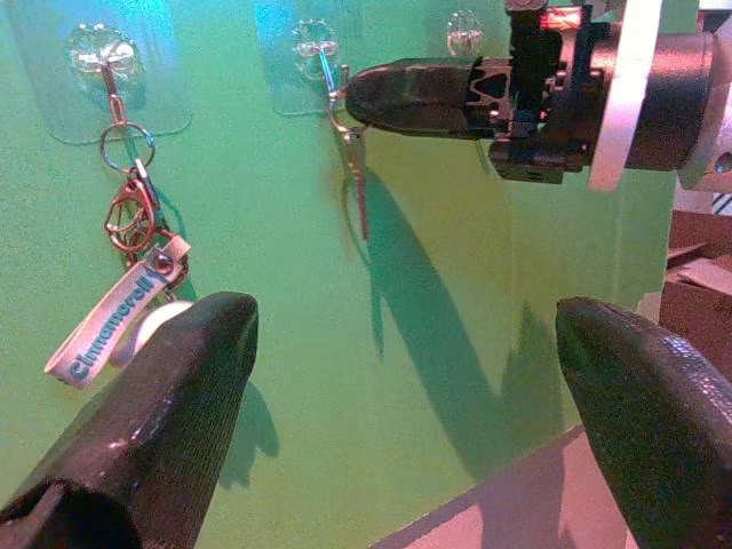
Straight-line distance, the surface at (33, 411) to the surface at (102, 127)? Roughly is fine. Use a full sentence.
The distance of the surface at (33, 411) from the surface at (102, 127) is about 5 inches.
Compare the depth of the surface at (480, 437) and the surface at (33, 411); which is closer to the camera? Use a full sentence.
The surface at (480, 437) and the surface at (33, 411) differ in depth, and the closer of them is the surface at (33, 411).
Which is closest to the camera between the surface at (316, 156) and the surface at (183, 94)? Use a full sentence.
Depth-wise, of the surface at (316, 156) and the surface at (183, 94), the nearer is the surface at (183, 94).
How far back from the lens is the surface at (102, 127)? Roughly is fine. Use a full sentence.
From the lens, the surface at (102, 127) is about 7 inches away.
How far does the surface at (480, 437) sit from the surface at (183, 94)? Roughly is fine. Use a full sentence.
The estimated distance from the surface at (480, 437) to the surface at (183, 94) is 12 inches.
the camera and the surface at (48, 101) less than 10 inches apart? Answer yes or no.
Yes.
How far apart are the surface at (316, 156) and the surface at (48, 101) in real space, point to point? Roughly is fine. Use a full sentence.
The vector from the surface at (316, 156) to the surface at (48, 101) has a length of 4 inches.
